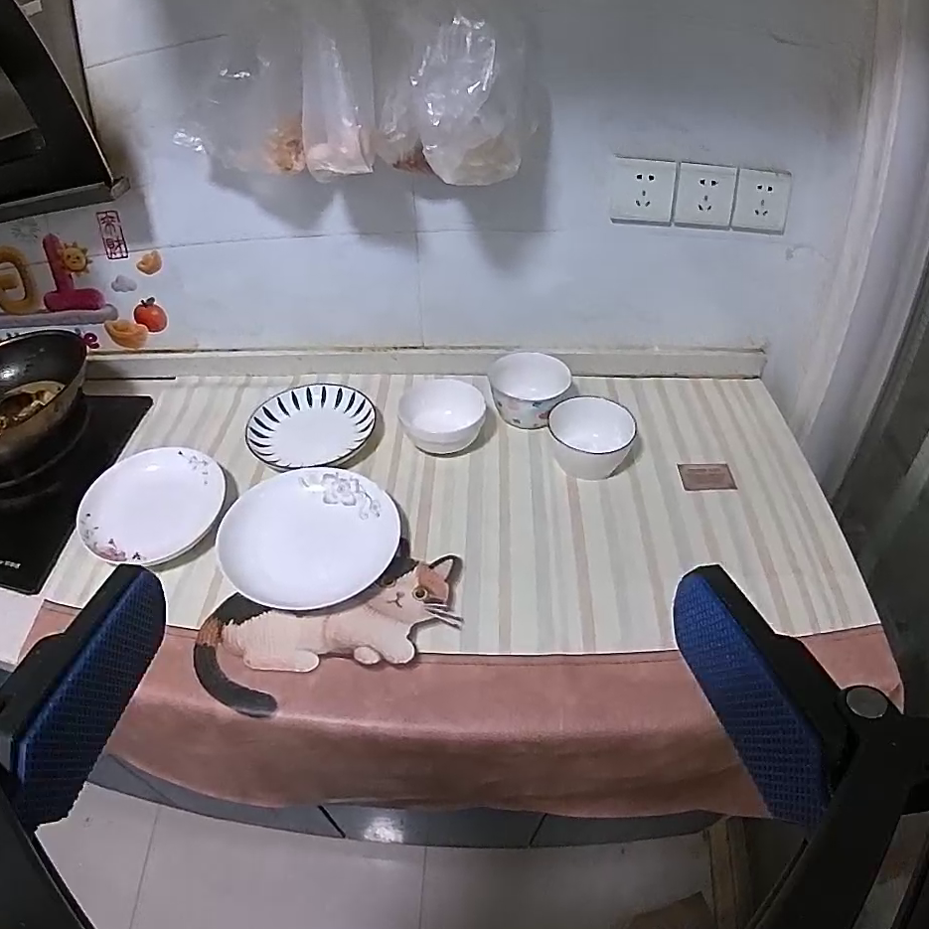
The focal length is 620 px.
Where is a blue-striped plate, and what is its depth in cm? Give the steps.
Pixel: (310, 424)
Edge pixels: (245, 432), (378, 420)
Apparent size = sqrt((378 - 245)^2 + (432 - 420)^2) = 134 px
True size ≈ 19.1 cm
Distance from the camera = focal length * true size / apparent size = 620 * 19.1 / 134 = 88.4 cm
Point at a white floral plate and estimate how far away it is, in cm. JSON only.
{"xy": [151, 506], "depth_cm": 75.7}
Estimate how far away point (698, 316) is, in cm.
86.8
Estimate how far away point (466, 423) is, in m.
0.823
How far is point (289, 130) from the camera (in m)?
0.684
